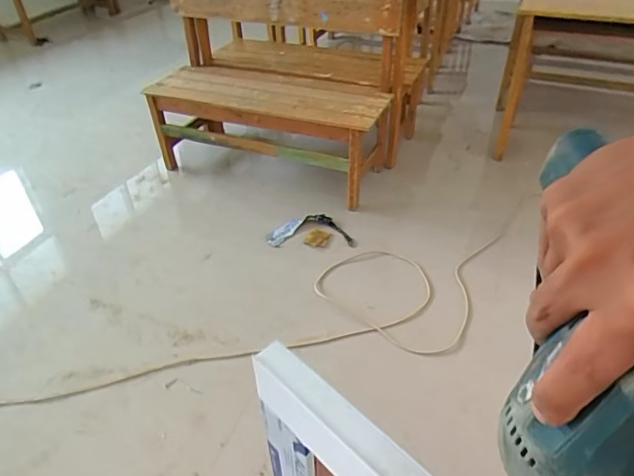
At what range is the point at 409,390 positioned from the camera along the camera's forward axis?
1420 mm

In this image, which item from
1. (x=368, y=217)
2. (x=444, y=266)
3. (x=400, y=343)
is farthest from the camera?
(x=368, y=217)

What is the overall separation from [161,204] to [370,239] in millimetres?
989

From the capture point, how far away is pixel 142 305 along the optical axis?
1.671m

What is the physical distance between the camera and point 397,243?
191.7 centimetres

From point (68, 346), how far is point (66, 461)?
34.5 centimetres

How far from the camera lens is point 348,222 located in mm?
2036

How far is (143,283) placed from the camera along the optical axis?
5.638ft

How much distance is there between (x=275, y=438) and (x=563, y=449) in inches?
16.54

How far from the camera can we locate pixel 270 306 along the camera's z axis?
1638 mm

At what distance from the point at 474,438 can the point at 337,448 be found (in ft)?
3.413

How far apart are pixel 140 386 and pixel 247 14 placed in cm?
162.8

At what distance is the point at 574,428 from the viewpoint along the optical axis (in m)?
0.227

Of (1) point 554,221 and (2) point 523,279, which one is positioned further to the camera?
(2) point 523,279

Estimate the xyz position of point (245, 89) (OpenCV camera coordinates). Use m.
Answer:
(-0.322, -0.662, 2.109)

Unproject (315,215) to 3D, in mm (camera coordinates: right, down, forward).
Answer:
(-8, -96, 2048)

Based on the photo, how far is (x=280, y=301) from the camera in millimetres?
1653

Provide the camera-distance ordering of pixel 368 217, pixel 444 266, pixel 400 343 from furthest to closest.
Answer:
1. pixel 368 217
2. pixel 444 266
3. pixel 400 343

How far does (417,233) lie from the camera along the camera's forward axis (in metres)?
2.025

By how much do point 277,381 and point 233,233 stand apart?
58.95 inches

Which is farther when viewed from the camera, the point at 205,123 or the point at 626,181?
the point at 205,123

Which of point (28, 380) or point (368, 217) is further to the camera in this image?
point (368, 217)

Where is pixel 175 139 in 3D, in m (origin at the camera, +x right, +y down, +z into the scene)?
(-0.676, -0.469, 2.257)
